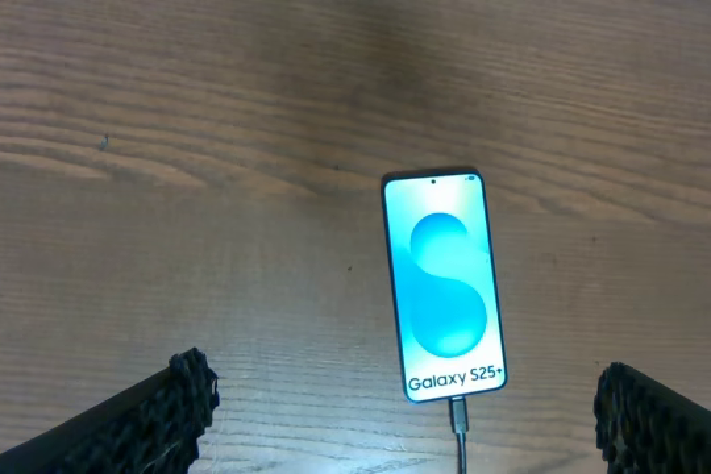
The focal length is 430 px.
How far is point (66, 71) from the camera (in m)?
0.279
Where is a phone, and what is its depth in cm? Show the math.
Location: (452, 357)
Edges: (430, 169), (457, 396)
Apparent size = √((457 - 430)² + (396 - 169)²) = 229 px
Real size ≈ 16.2 cm
Distance from the camera = focal length · real size / apparent size = 430 · 16.2 / 229 = 30.4 cm
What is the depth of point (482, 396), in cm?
31.1
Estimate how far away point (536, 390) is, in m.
0.318
